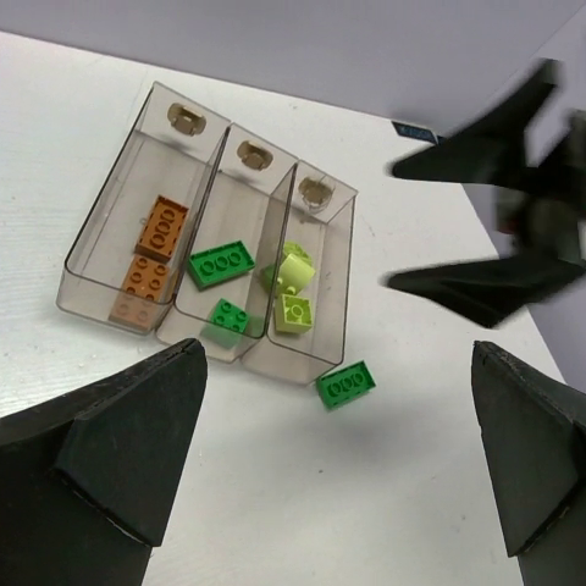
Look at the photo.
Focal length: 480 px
### Which side of the bright green brick seen at [340, 387] needs a block so the orange-brown lego seen at [160, 235] can't slide sideways into it, left or right, from the camera's view? Format: JSON
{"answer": "left"}

### If the bright green brick seen at [340, 387] tows the orange-brown lego seen at [160, 235] behind it, which way is the pair heading in the image, right or left? Format: JSON
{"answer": "right"}

